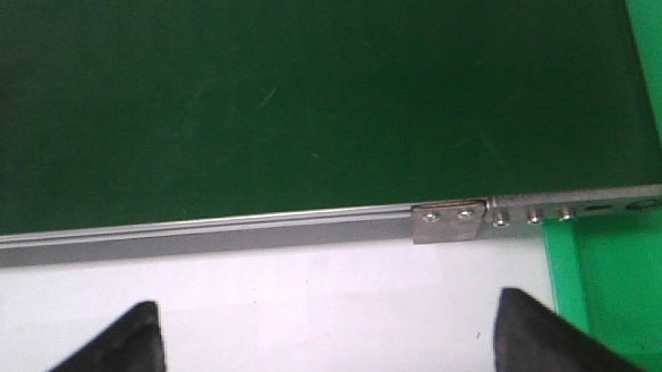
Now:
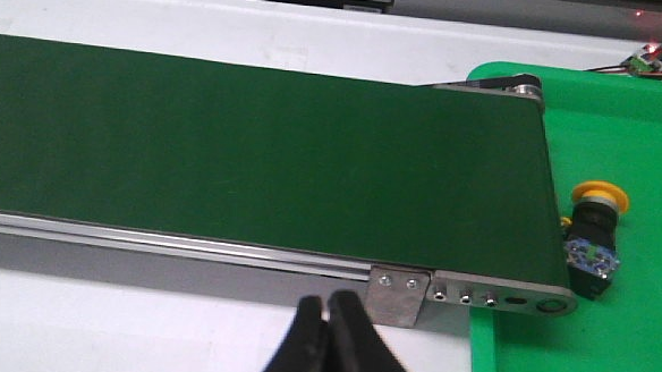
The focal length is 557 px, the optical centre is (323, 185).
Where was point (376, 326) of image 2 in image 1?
[432, 244]
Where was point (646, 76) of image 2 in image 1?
out of view
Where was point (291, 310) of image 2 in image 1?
[330, 247]
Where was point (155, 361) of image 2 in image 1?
[203, 334]
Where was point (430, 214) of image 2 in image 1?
[473, 121]
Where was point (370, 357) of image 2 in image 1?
on the gripper
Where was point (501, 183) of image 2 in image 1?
[562, 50]
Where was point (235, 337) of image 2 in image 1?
[279, 291]
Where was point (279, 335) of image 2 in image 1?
[324, 280]
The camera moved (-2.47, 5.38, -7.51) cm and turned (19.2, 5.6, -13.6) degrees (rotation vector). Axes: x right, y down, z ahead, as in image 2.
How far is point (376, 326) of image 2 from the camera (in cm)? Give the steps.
In image 1: (432, 244)
Lens distortion: small
With the camera's turn undone = (432, 244) rotated by (-19.2, -5.6, 13.6) degrees = (343, 464)
Disparity in y = 464 − 326 = 138 px
Pixels from centre = 464 − 185 = 279 px
Depth = (focal length × move down − pixels from centre × move ahead) ÷ disparity = (557 × 5.38 − 279 × (-7.51)) ÷ 138 = (2996.66 − (-2095.29)) ÷ 138 = 5091.95 ÷ 138 = 36.9 cm
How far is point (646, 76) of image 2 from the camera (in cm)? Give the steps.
In image 1: out of view, so can't triangulate
Depth ≈ 51.5 cm
